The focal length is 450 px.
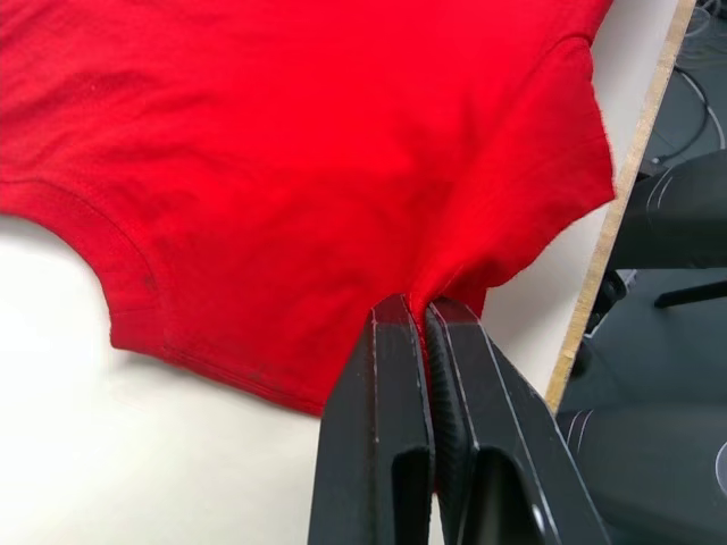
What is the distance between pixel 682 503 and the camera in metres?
0.267

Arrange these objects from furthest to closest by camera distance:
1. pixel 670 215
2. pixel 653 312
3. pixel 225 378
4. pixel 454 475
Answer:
pixel 653 312 > pixel 670 215 > pixel 225 378 > pixel 454 475

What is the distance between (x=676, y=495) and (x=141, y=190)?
34.3cm

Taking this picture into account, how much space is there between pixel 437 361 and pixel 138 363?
125 mm

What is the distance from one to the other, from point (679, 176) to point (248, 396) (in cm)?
41.4

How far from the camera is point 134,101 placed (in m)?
0.202

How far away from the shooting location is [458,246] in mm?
93

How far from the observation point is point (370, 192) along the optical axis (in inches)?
6.85

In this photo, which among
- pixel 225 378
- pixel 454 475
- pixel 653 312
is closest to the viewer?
pixel 454 475

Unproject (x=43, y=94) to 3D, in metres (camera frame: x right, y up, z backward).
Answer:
(-0.148, 0.081, -0.203)

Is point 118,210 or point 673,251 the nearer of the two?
point 118,210

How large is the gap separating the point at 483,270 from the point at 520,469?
0.143 feet

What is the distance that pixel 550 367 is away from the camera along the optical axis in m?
0.151

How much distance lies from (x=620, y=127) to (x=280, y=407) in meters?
0.179

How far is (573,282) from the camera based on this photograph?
164mm

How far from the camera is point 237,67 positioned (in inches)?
8.26

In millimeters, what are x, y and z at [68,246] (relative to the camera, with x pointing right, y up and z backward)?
(-120, 10, -179)

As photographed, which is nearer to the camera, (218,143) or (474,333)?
(474,333)

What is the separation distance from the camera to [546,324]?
0.517 ft

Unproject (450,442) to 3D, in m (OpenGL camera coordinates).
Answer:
(0.012, -0.024, -0.062)

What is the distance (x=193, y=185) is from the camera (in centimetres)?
18.2

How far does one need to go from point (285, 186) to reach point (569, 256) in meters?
0.113

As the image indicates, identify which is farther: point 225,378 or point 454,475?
point 225,378
